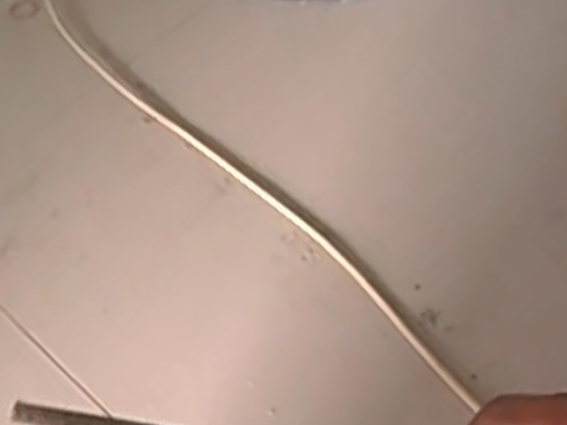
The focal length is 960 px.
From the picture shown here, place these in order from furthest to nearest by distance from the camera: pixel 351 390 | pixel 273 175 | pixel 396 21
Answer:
pixel 396 21
pixel 273 175
pixel 351 390

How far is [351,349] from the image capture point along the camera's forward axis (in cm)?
83.4

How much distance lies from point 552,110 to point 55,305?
0.524 meters

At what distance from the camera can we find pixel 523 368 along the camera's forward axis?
2.609 ft

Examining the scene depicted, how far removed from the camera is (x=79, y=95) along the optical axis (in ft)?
3.401

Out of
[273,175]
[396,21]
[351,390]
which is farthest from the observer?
[396,21]

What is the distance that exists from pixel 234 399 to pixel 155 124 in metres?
0.304

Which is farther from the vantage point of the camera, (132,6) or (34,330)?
(132,6)

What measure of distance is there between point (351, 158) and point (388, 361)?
21.8cm

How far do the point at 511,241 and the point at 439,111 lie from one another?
177 millimetres

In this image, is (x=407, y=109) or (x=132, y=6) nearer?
(x=407, y=109)

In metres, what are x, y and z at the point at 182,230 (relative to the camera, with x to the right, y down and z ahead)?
(-0.093, 0.017, 0.917)

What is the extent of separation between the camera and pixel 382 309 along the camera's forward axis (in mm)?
843

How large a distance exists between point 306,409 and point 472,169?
0.941 ft

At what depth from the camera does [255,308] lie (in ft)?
2.854

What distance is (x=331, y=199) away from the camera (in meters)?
0.915

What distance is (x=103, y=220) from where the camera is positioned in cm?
93.4

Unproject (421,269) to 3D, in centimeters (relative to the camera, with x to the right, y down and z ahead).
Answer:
(12.4, 5.2, 85.9)

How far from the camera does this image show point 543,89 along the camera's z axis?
1.004m

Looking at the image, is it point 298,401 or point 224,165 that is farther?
point 224,165

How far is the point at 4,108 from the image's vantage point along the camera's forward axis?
3.434ft

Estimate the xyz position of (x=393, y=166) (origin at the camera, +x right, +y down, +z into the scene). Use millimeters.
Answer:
(107, -44, 927)

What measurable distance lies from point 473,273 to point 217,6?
44.1 centimetres
